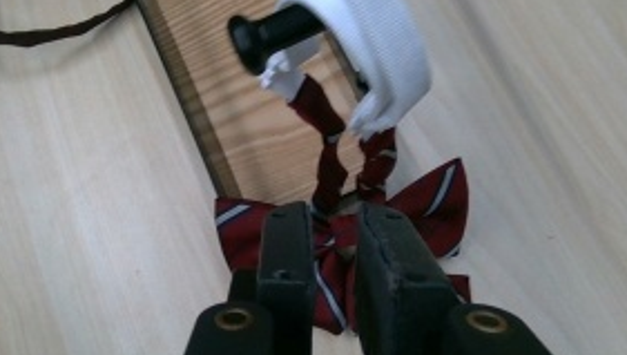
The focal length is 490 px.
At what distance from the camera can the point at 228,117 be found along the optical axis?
292 mm

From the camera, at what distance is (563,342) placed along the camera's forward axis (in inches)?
10.50

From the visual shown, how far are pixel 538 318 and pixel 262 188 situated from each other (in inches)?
6.69

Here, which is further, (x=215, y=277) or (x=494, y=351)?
(x=215, y=277)

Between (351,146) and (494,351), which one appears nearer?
(494,351)

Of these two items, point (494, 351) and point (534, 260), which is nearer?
point (494, 351)

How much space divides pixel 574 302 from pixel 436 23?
18.3 cm

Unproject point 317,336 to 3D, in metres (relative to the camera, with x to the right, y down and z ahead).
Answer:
(0.002, 0.090, 0.271)

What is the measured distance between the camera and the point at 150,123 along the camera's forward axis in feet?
0.995

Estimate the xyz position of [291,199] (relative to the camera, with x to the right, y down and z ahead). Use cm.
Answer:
(-1.3, 1.3, 27.9)

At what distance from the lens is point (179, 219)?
28.8cm

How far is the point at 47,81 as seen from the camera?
0.313m

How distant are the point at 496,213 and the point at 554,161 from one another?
46 millimetres

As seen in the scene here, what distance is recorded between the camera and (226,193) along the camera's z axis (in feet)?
0.922

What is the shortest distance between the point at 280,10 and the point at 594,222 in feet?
0.820

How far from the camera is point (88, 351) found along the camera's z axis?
0.270 metres

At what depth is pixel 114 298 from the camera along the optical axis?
10.93 inches

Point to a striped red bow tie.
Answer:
[433, 206]
